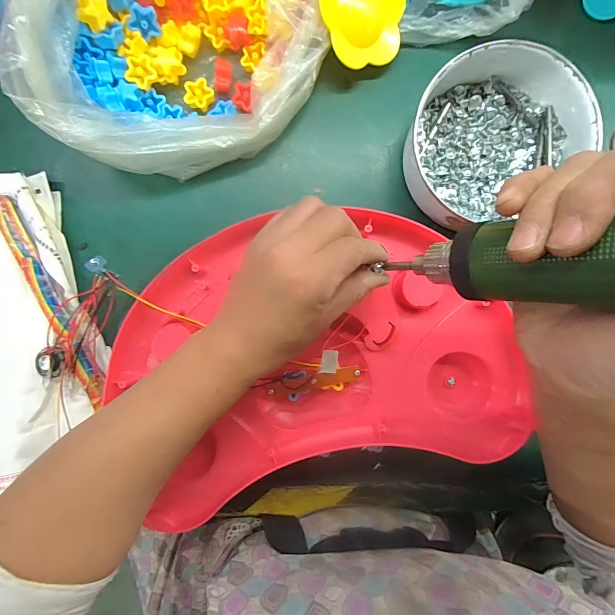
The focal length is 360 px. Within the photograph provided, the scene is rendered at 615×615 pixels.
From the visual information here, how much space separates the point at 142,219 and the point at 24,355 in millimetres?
158

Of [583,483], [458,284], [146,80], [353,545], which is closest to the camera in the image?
[458,284]

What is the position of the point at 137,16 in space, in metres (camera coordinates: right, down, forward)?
(-0.139, -0.239, 0.295)

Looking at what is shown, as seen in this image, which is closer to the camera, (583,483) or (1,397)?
(583,483)

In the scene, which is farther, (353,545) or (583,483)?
(353,545)

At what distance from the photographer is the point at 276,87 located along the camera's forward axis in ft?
0.980

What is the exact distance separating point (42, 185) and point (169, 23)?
18.1cm

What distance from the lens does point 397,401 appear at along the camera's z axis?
29.9 cm

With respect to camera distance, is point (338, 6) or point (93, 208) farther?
point (93, 208)

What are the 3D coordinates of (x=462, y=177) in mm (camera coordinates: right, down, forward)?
(141, -118, 326)

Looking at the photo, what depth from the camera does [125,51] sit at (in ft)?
0.997

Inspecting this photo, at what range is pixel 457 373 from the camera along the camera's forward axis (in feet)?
1.046

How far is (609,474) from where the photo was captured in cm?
21.5

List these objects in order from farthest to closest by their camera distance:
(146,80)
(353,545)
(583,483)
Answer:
(146,80) → (353,545) → (583,483)

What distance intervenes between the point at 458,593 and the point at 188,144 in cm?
35.4

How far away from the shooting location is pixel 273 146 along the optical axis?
33.6cm

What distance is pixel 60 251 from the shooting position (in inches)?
12.49

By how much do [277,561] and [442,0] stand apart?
1.519 feet

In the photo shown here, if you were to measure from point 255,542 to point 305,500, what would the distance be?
0.178 ft

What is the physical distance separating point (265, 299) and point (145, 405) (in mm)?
106

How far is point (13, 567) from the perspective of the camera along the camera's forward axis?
18.8 cm

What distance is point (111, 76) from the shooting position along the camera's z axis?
301 millimetres

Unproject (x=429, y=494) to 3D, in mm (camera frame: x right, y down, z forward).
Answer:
(113, 173, 333)
